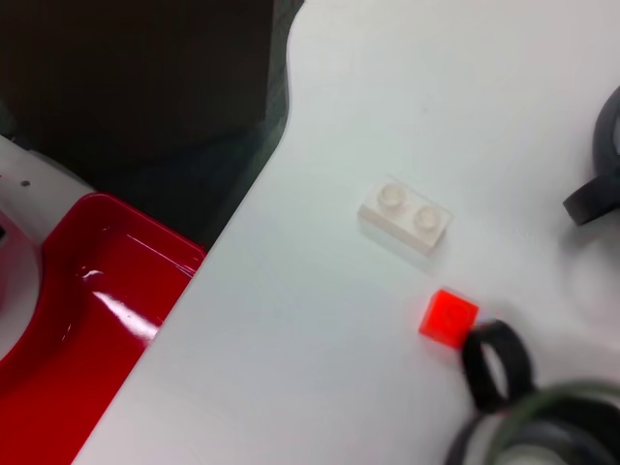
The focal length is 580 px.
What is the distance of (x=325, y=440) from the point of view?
0.651 feet

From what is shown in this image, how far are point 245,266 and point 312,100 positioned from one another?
0.08 meters

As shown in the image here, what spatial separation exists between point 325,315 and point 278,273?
0.02 m

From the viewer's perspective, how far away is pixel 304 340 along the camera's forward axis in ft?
0.69

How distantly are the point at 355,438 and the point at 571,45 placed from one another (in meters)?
0.19

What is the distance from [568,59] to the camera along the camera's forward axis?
0.26 meters

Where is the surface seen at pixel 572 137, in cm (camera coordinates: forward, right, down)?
(24.7, 10.7, -4.1)

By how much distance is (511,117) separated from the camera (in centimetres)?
24.8

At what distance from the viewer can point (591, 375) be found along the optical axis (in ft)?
0.70

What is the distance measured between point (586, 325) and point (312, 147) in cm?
12.4

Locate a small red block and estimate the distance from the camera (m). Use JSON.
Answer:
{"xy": [446, 316], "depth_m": 0.209}

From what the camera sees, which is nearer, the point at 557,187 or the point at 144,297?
the point at 557,187

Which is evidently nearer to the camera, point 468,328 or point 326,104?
point 468,328

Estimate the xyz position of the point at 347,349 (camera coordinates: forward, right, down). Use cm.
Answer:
(20.9, 1.1, 4.0)

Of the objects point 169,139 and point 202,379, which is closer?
point 202,379

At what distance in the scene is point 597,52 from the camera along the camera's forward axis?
26.2 cm

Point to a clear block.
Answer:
(406, 216)

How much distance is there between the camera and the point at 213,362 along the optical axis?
0.20 meters

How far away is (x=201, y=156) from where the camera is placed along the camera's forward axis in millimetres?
1034
